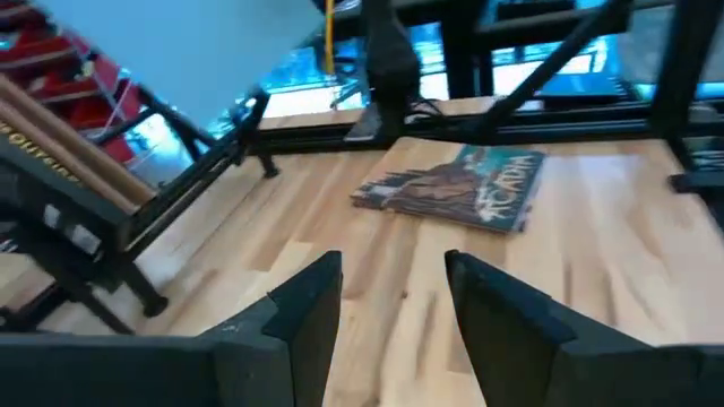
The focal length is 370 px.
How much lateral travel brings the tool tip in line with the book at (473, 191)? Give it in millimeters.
Best guess: 121 mm right.
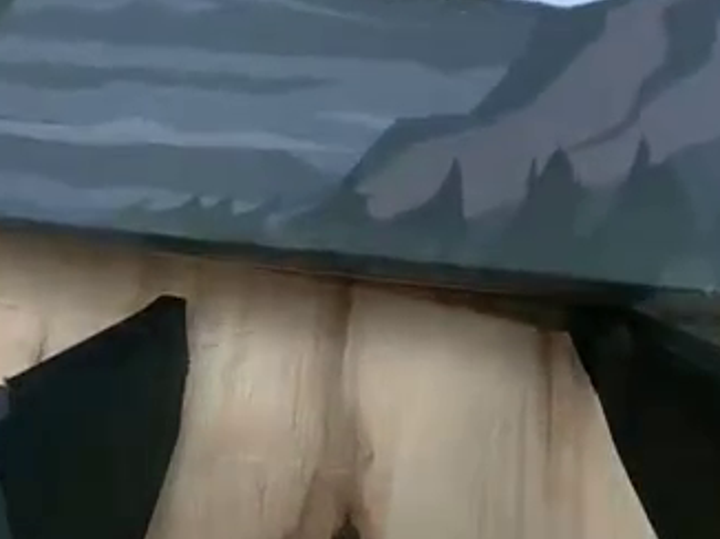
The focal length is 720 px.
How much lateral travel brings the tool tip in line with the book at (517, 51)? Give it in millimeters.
Best guess: 17 mm right.
